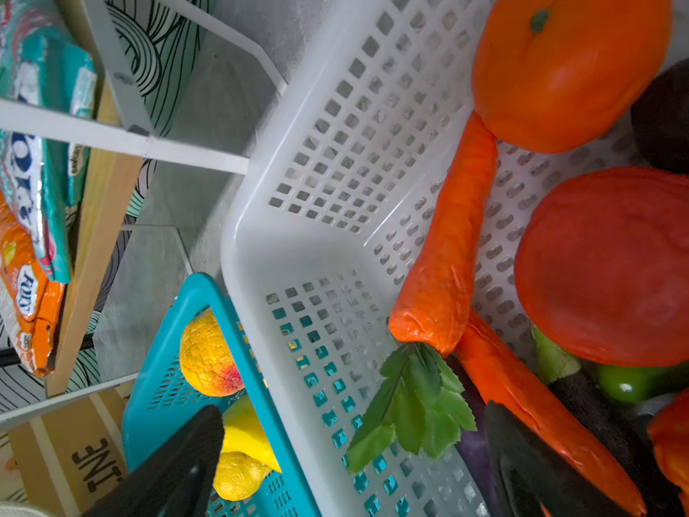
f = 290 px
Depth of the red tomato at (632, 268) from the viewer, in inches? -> 3.8
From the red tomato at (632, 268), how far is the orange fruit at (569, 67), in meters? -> 0.072
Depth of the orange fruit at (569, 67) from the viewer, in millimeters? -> 106
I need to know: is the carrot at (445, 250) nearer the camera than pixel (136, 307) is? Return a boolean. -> True
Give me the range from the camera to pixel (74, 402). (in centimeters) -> 36.3
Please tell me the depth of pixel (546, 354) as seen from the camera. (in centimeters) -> 15.2
